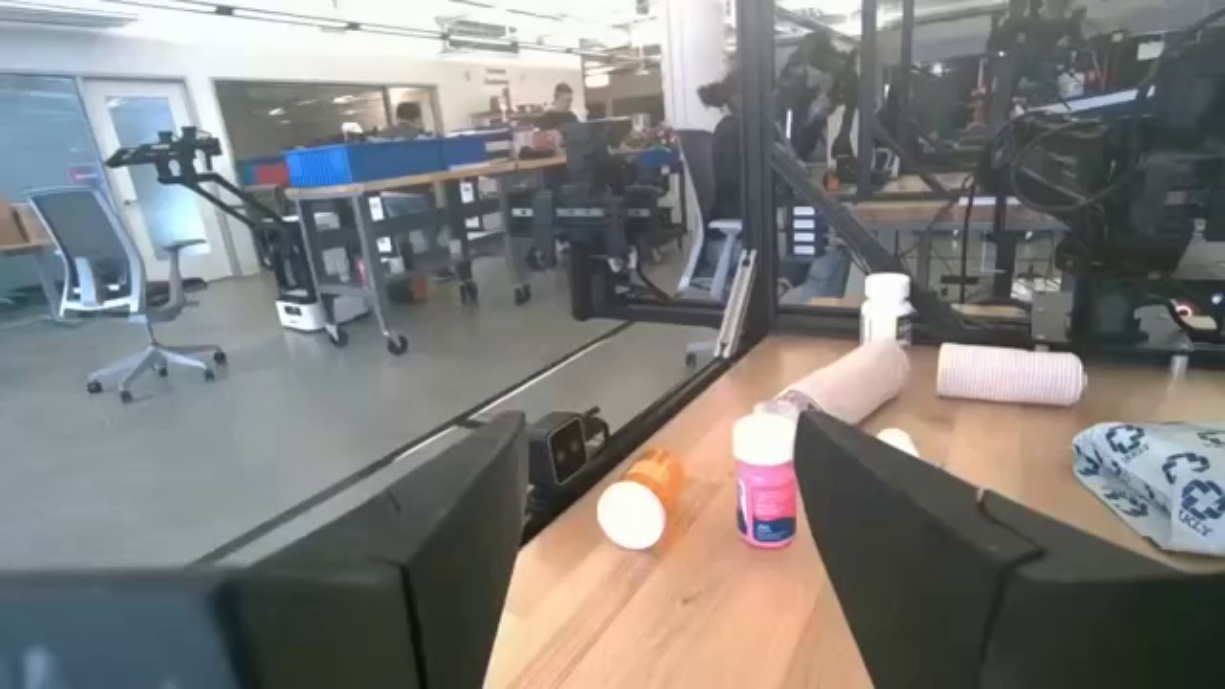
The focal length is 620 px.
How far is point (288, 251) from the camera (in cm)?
372.8
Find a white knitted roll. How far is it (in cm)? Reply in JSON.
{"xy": [992, 374], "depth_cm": 53.7}
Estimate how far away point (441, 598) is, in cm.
6.3
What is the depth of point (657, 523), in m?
0.387
